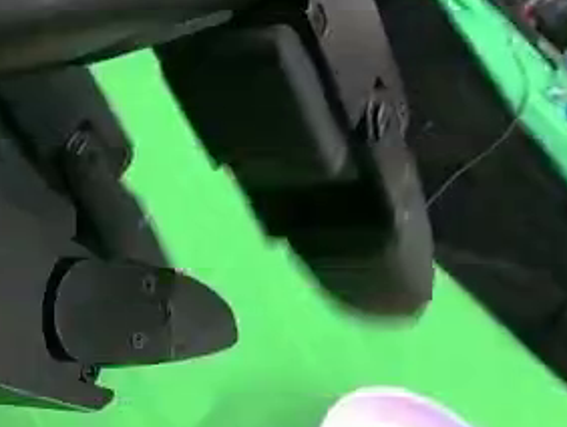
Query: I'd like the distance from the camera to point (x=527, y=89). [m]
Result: 0.948 m
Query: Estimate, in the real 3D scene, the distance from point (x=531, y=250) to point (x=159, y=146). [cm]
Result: 71.7 cm
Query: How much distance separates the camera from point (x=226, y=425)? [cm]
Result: 27.9 cm
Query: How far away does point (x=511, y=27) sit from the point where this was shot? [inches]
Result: 44.8 in
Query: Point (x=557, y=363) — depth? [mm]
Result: 1046 mm
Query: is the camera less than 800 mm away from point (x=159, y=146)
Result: Yes
